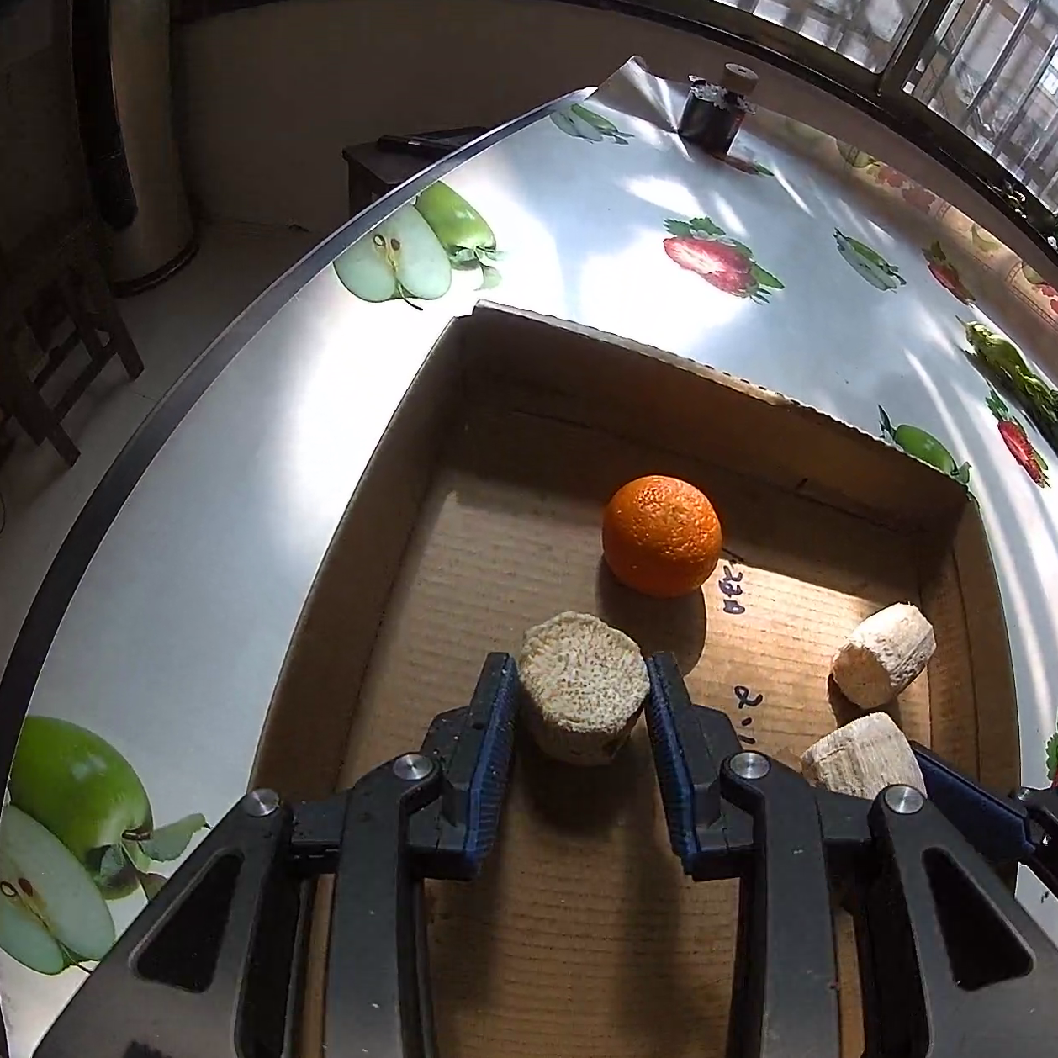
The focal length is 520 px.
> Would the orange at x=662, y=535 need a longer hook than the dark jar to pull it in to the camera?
no
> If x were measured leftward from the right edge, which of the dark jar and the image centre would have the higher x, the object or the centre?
the centre
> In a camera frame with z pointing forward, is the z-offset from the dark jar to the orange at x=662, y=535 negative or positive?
negative
